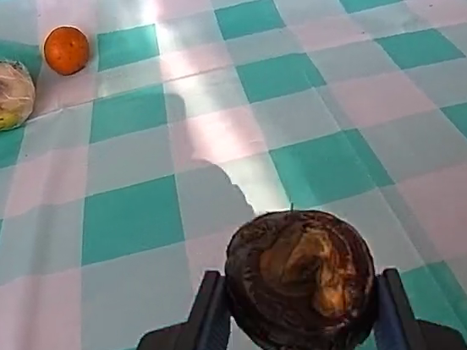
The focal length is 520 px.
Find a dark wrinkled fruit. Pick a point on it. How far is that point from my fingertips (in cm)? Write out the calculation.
Where the fingertips would meet: at (302, 294), depth: about 13.1 cm
Dark wrinkled fruit: at (300, 297), depth: about 10.7 cm
Ahead = object depth - fingertip depth = 10.7 - 13.1 = -2.4 cm
Right of the fingertips: about 0.0 cm
Down from the fingertips: about -0.6 cm
Distance = sqrt(ahead^2 + right^2 + down^2) = sqrt((-2.4)^2 + 0.0^2 + (-0.6)^2) = 2.5 cm
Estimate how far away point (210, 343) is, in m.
0.095
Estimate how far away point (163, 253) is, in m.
0.248
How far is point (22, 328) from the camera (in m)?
0.213
